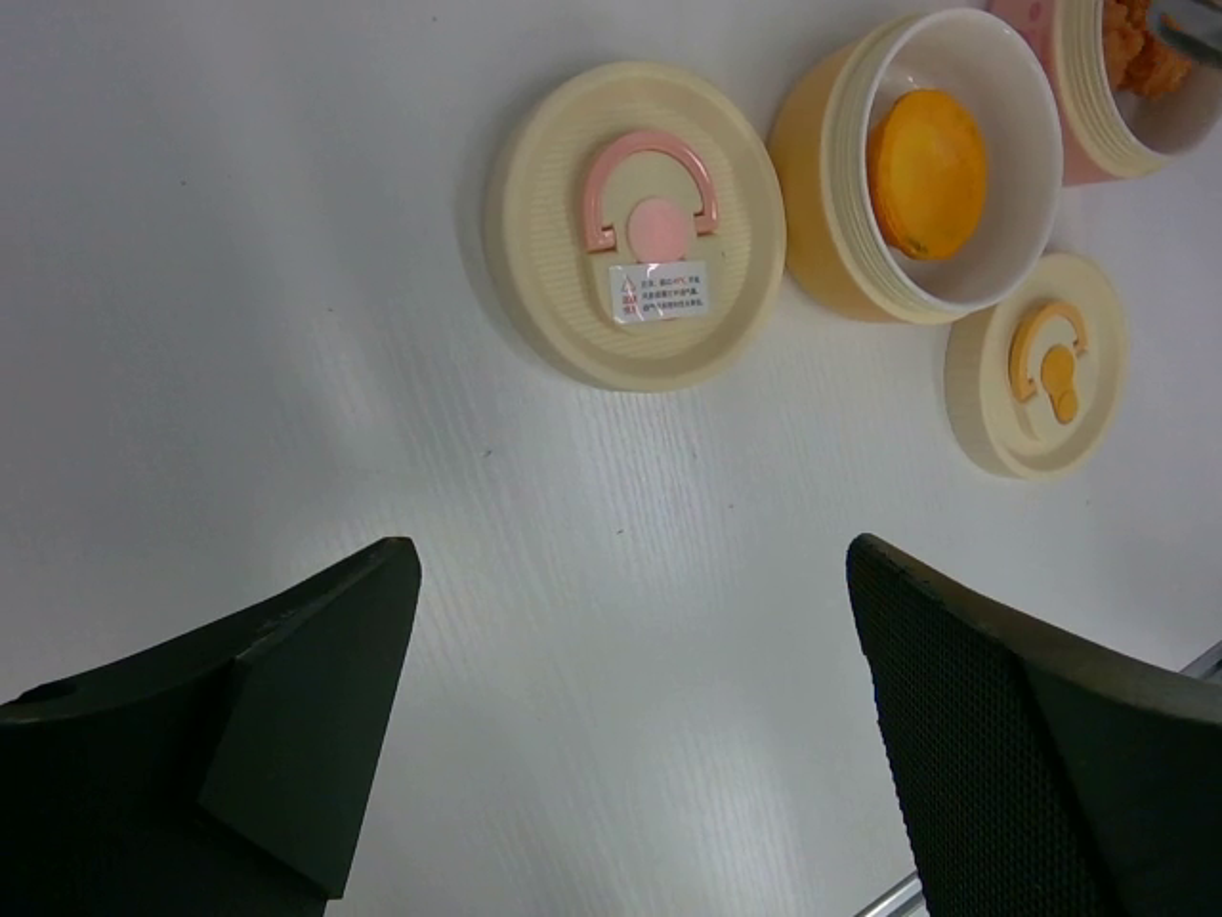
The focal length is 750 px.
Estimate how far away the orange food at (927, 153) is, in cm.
28.6
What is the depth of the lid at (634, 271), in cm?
25.8
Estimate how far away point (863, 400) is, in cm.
34.3
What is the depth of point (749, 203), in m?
0.29
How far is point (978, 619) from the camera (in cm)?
9.8
